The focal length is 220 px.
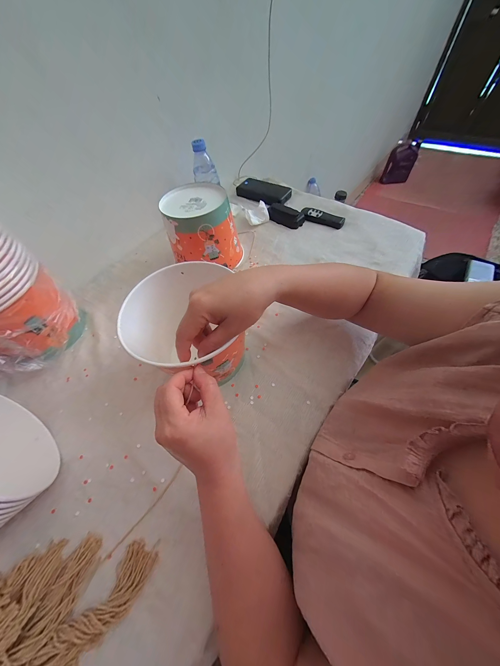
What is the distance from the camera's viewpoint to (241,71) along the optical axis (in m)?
0.662

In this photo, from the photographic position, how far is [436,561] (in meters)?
0.147

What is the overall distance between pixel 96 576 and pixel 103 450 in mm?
132

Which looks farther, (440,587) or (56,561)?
(56,561)

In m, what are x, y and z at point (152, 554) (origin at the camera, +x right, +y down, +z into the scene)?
(-0.112, 0.255, 0.251)

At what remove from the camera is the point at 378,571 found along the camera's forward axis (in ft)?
0.520

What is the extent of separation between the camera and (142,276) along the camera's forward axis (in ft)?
1.710

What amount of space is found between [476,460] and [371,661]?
14.7 centimetres

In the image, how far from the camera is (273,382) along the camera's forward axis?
351mm

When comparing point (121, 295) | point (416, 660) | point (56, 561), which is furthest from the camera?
point (121, 295)

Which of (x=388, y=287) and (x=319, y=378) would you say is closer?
(x=388, y=287)

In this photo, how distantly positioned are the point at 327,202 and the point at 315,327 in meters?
0.423

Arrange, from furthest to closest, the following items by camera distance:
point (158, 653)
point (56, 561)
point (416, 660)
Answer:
point (56, 561) > point (158, 653) > point (416, 660)

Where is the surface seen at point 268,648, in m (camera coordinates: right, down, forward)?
(0.015, 0.260, 0.179)

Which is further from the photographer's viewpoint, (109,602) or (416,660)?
(109,602)

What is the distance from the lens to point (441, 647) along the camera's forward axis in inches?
4.66

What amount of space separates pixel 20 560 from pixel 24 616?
0.186ft

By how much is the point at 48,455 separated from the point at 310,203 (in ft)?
2.563

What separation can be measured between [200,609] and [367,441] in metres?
0.257

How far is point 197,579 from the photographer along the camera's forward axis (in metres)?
0.245

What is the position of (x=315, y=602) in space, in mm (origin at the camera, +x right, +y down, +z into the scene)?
(52, 213, 173)

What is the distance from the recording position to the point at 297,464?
11.56 inches

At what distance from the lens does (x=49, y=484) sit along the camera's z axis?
297 mm
